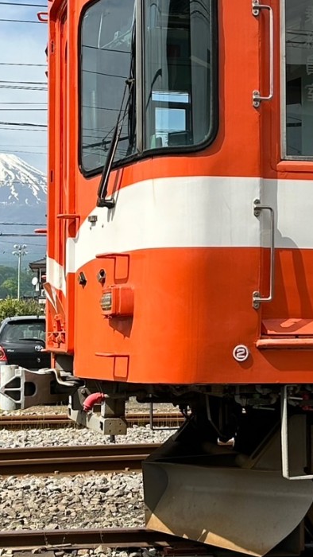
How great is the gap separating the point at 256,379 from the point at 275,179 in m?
1.04

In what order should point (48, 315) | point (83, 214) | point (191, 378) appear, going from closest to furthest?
point (191, 378) < point (83, 214) < point (48, 315)

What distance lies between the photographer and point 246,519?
536 centimetres

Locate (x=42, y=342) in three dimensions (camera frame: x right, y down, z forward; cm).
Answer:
(-194, 108, 1560)

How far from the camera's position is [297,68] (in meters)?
4.90

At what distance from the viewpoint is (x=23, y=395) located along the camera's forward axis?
6.64 metres

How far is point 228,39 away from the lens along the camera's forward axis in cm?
471

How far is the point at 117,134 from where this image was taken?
5124mm

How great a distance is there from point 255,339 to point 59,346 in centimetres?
212

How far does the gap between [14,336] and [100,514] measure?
9.17m

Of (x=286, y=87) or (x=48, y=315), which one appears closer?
(x=286, y=87)

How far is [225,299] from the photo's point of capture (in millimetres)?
4628

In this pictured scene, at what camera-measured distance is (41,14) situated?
7.46m

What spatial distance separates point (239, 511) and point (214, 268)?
5.30 feet

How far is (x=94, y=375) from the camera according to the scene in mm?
5311

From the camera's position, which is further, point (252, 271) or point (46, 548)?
point (46, 548)

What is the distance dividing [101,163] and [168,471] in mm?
1981

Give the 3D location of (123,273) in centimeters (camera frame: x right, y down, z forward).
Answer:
(-18, -3, 500)

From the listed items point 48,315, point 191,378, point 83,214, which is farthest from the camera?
point 48,315

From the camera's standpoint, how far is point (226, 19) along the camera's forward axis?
470cm

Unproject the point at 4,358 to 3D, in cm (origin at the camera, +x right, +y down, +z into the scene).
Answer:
(-253, 133, 1529)

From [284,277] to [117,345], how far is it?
99 cm

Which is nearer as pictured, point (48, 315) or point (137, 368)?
point (137, 368)
